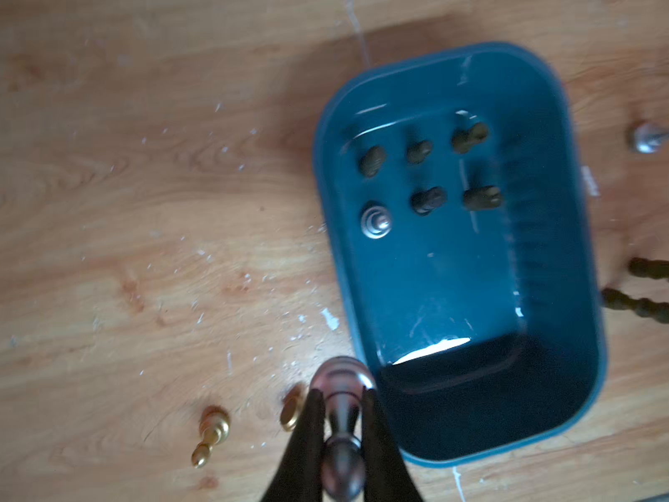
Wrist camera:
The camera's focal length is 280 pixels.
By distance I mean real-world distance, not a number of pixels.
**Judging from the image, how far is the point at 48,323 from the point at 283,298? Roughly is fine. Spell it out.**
Nineteen centimetres.

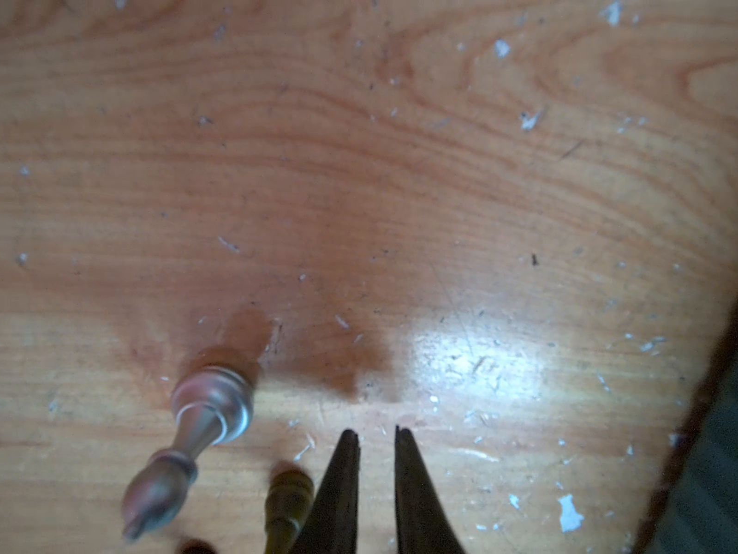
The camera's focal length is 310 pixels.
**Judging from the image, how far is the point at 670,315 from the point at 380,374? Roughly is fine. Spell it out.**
Ten centimetres.

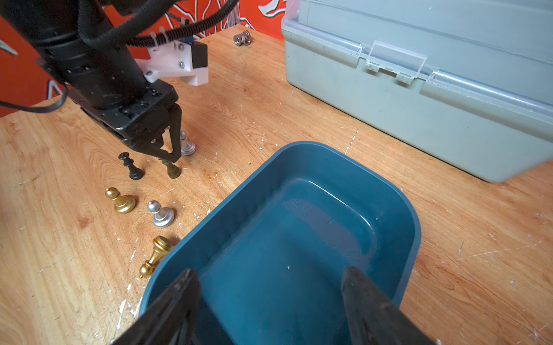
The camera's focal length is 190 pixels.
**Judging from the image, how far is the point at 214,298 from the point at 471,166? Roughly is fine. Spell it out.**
Thirty-nine centimetres.

